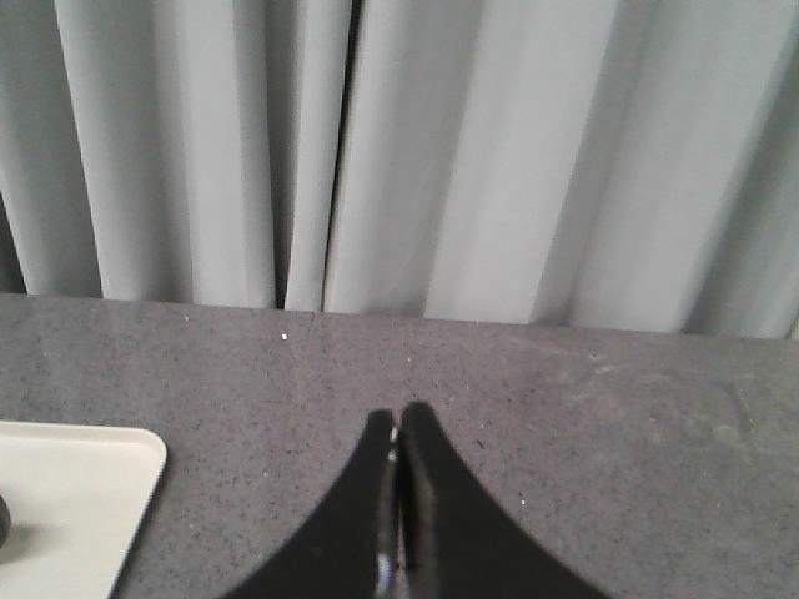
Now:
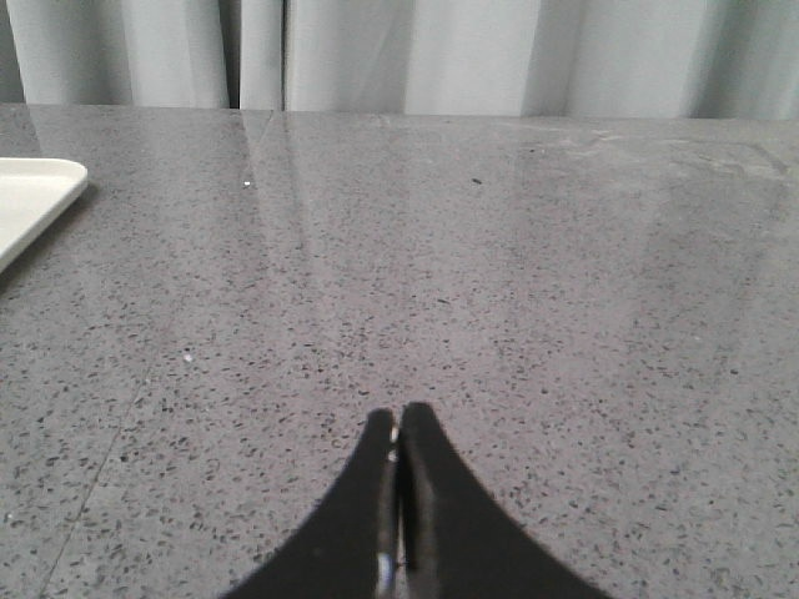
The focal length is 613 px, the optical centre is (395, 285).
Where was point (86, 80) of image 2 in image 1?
[155, 276]
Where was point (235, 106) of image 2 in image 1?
[281, 308]
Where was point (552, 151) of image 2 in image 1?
[549, 392]
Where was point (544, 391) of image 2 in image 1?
out of view
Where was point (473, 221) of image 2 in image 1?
hidden
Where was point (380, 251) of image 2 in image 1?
hidden
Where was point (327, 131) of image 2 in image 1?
[358, 352]
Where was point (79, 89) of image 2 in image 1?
[148, 284]
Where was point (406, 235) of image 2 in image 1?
hidden
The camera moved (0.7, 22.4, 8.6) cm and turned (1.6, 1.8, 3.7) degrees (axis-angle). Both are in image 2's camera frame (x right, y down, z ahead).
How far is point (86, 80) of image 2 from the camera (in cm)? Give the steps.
Match in image 1: (155, 276)
Lens distortion: small
Corrected for the turn = (155, 276) rotated by (-1.6, -1.8, -3.7) degrees = (133, 309)
Shift in y = 309 - 80 = 229 px
Pixels from centre = 309 - 285 = 24 px
Depth = (focal length * move down - pixels from centre * move ahead) / shift = (613 * 22.4 - 24 * 8.6) / 229 = (13731.2 - 206.4) / 229 = 13524.8 / 229 = 59.1 cm
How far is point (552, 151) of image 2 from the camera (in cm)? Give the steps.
Match in image 1: (549, 392)
Lens distortion: small
Corrected for the turn = (549, 392) rotated by (-1.6, -1.8, -3.7) degrees = (537, 399)
Shift in y = 399 - 151 = 248 px
Pixels from centre = 399 - 285 = 114 px
Depth = (focal length * move down - pixels from centre * move ahead) / shift = (613 * 22.4 - 114 * 8.6) / 248 = (13731.2 - 980.4) / 248 = 12750.8 / 248 = 51.4 cm
